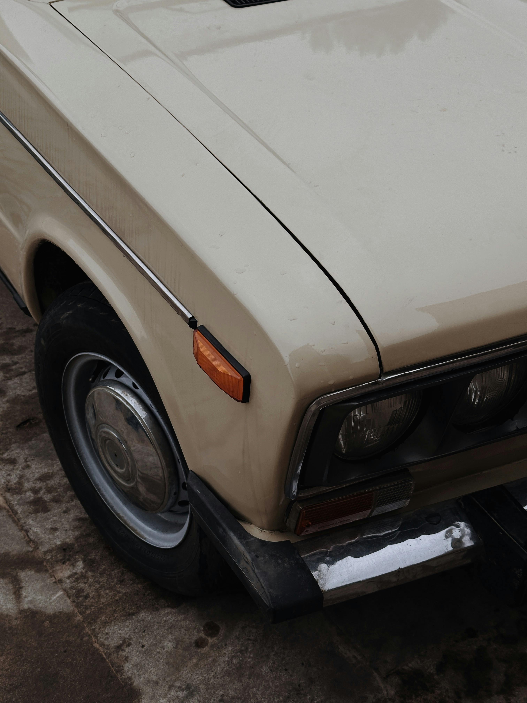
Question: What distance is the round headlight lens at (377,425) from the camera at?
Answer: 138 centimetres.

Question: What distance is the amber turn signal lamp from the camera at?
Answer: 135 centimetres.

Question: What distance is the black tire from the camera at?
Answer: 160 centimetres.

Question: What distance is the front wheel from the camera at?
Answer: 169 centimetres.

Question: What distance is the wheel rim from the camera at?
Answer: 168 centimetres.

